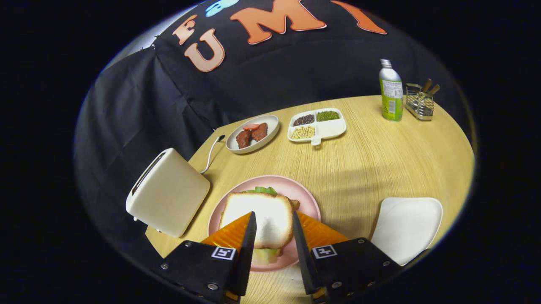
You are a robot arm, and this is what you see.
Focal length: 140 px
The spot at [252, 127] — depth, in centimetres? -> It's 47.8 centimetres away.
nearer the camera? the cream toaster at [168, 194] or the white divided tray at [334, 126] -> The cream toaster is nearer the lens.
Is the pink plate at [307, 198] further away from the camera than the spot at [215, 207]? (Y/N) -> N.
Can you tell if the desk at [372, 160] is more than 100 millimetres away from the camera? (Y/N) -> Y.
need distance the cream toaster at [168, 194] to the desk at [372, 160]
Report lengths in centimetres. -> Around 42.8 centimetres.
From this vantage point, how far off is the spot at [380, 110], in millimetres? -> Roughly 304 millimetres from the viewpoint.
